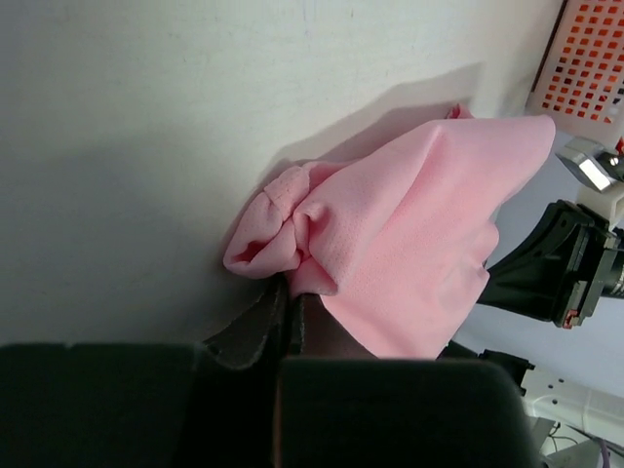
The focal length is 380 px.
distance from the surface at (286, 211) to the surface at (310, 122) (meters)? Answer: roughly 0.031m
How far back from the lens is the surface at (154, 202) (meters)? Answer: roughly 0.090m
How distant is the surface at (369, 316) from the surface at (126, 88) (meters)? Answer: roughly 0.131m
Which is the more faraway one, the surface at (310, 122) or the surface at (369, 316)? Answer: the surface at (369, 316)
